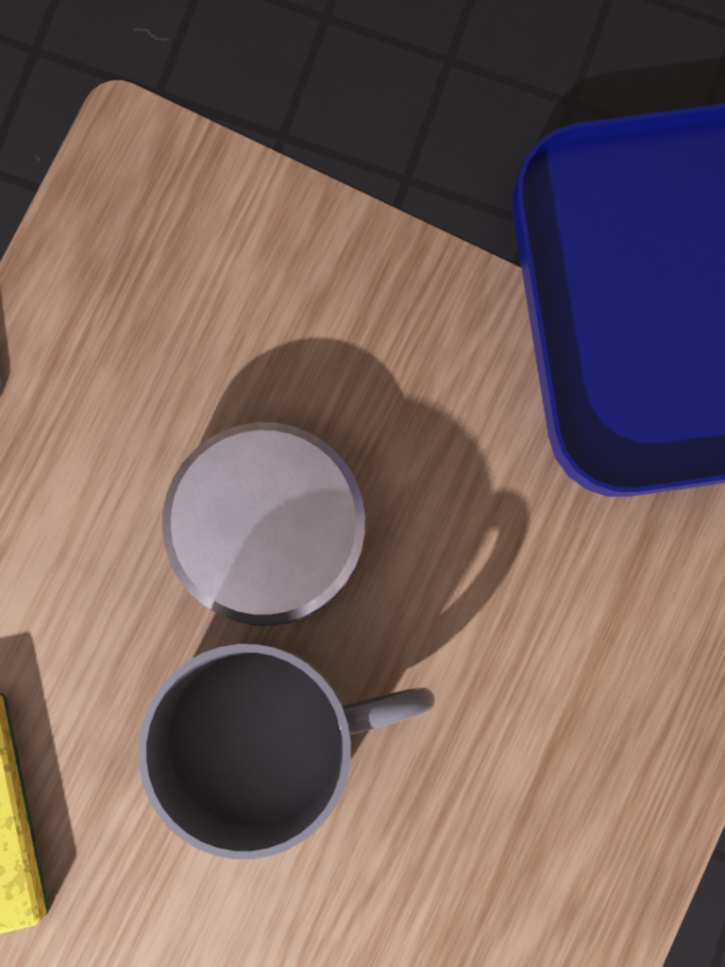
Input: Checking: how far is the can seen at x=263, y=523 from my camera right now in millimetres? Number only.
Output: 627
Input: Give me the range from the camera to the spot at pixel x=722, y=375. I need it in millimetres. Number only.
Output: 671
Input: need distance the spot at pixel x=114, y=785 to the spot at pixel x=398, y=304
I need it in millimetres. Number only.
Output: 244
Input: Quick one: depth of the mug seen at x=254, y=748 in millimetres? Number only.
Output: 647
Input: How much distance separates the camera from the spot at pixel x=330, y=534 in millimetres? Number only.
Output: 627
Input: If you stretched a string from the can seen at x=263, y=523 straight to the mug seen at x=254, y=748, how long would it be in millimetres? Number only.
Output: 99
Input: From the camera, how far is the spot at pixel x=407, y=712 in millimetres? Number only.
Output: 584
Input: At what distance from the camera does the spot at pixel x=398, y=304 appear in millimetres? Number only.
Output: 674
